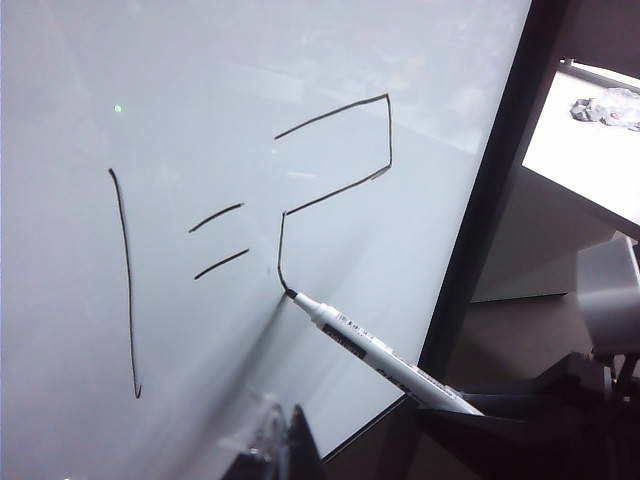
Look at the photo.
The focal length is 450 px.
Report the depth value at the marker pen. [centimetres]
25.2
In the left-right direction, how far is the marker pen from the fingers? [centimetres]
right 5.1
